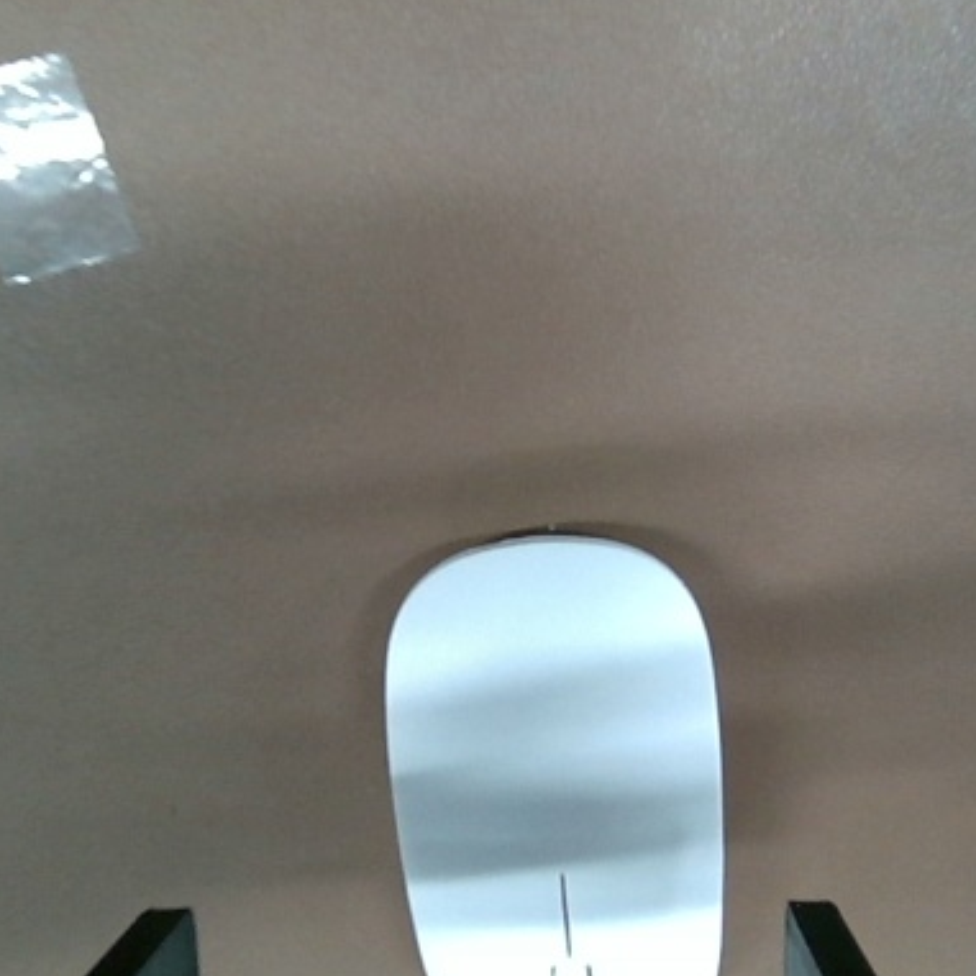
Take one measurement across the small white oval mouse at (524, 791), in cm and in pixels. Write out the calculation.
Real size ≈ 6.0 cm
Opposite edges: (393, 802), (720, 777)
Size in the image = √((720 - 393)² + (802 - 777)²) = 328 px
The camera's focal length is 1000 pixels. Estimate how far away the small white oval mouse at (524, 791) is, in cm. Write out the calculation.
Depth = focal length × real size / size in the image = 1000 × 6.0 / 328 = 18.3 cm
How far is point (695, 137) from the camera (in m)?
0.15
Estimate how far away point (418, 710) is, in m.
0.18
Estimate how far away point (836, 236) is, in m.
0.16
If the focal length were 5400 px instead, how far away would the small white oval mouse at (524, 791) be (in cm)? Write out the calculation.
Depth = focal length × real size / size in the image = 5400 × 6.0 / 328 = 98.8 cm
